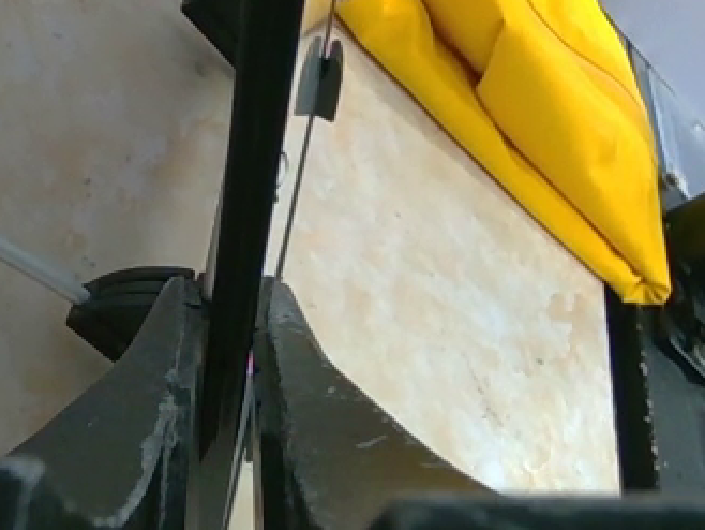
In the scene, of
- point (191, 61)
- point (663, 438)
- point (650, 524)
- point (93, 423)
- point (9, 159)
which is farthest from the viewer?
point (663, 438)

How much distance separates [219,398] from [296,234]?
22.2cm

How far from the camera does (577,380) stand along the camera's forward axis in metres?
0.46

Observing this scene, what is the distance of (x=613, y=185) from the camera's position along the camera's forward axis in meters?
0.51

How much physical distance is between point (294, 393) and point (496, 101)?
38.1 centimetres

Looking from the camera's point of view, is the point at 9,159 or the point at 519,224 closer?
the point at 9,159

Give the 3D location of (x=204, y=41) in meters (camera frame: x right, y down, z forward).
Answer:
(-0.058, -0.086, 0.349)

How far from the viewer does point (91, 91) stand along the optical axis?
0.937ft

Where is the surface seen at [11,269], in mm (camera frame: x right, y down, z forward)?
(-89, 1, 232)

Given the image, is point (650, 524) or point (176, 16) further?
point (176, 16)

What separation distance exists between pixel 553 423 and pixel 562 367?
4.1 cm

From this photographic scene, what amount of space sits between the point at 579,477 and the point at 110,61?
26.4cm

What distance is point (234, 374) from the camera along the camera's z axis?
0.383 ft

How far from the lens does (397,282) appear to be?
37.8cm

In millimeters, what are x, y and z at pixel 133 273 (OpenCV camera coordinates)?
(-59, 2, 245)

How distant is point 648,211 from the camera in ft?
1.78

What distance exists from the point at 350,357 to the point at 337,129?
0.11 metres

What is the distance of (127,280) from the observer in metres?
0.24

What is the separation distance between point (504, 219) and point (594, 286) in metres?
0.08

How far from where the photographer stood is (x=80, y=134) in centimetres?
27.3

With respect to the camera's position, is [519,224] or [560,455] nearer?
[560,455]

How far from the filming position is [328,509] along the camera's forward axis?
7.3 centimetres

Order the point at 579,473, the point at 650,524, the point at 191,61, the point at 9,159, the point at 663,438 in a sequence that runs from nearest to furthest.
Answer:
1. the point at 650,524
2. the point at 9,159
3. the point at 191,61
4. the point at 579,473
5. the point at 663,438
